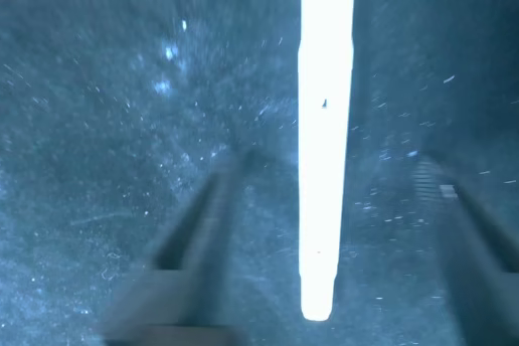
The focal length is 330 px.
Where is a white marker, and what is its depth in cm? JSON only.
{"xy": [325, 51], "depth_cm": 10.3}
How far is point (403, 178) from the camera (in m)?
0.125
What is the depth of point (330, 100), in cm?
11.1
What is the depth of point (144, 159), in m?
0.126
